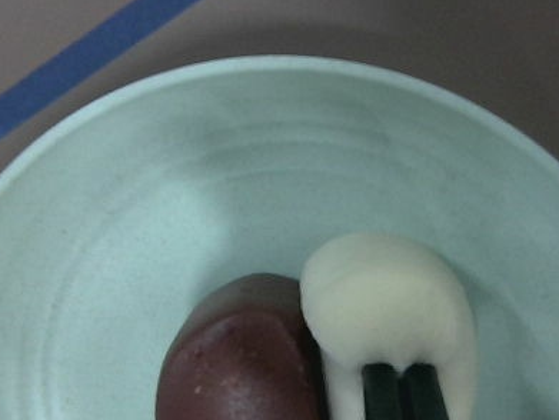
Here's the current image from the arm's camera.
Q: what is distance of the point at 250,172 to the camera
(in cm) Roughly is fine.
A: roughly 18 centimetres
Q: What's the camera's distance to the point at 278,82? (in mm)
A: roughly 157 millimetres
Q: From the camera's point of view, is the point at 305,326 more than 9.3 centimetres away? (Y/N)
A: Y
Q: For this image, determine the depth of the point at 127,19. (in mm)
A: roughly 181 millimetres
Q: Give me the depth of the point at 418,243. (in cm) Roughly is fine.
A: roughly 17 centimetres
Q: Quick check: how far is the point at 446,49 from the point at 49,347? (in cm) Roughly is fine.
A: roughly 14 centimetres
